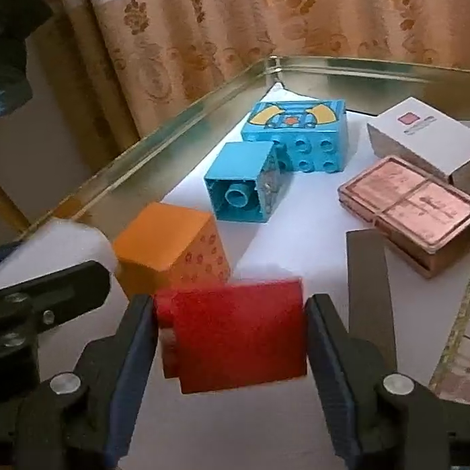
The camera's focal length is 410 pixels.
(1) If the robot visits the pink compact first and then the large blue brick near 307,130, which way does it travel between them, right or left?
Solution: left
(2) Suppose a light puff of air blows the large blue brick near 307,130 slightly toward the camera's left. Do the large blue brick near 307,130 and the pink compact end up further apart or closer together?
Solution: further apart
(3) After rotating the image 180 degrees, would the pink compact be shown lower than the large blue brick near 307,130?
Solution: no
